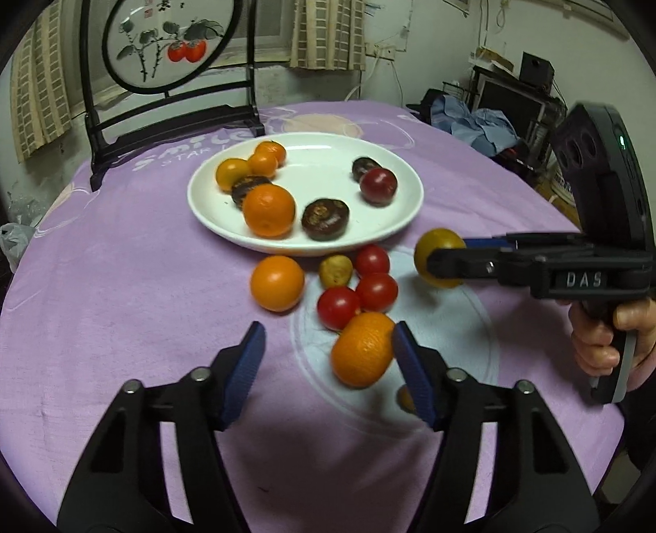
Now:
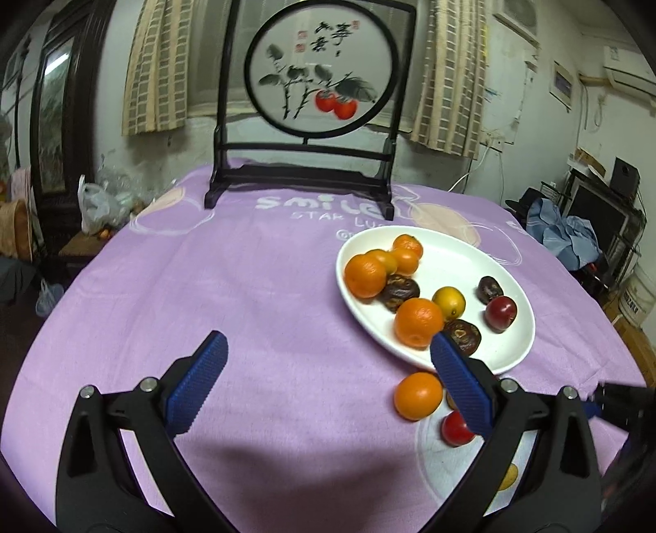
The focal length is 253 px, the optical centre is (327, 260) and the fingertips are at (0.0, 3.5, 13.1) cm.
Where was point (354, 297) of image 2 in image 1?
[208, 210]
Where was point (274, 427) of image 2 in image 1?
[149, 353]
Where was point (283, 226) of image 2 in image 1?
[155, 176]
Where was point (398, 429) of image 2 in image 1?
[269, 326]
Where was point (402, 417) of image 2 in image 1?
[268, 311]
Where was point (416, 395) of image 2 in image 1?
[268, 281]
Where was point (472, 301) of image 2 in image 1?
[349, 185]
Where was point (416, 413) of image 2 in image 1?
[273, 300]
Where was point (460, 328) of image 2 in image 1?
[320, 206]
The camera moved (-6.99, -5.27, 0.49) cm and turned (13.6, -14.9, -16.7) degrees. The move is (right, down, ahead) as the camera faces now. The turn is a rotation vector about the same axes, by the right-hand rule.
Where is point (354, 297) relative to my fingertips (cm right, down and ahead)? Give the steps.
In image 1: (208, 210)
Lens distortion: too large to triangulate
Estimated depth ≈ 25.5 cm
Right of the camera = (x − centre x) × depth / focal length = (354 − 327) × 25.5 / 253 = 2.7 cm
Down from the camera = (y − centre y) × depth / focal length = (297 − 260) × 25.5 / 253 = 3.7 cm
Offset = (right, down, depth) − fingertips = (2.7, 3.7, 25.5) − (0.0, 3.5, 13.1) = (2.7, 0.2, 12.4) cm
Between the fingers? no
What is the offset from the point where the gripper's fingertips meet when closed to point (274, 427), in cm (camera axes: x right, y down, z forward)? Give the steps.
In image 1: (149, 353)
Lens distortion: too large to triangulate
Estimated depth ≈ 14.7 cm
Right of the camera ≈ -3.8 cm
Down from the camera ≈ 11.9 cm
Offset = (right, down, depth) − fingertips = (-3.8, 11.9, 14.7) − (0.0, 3.5, 13.1) = (-3.8, 8.4, 1.6) cm
Between the fingers? no
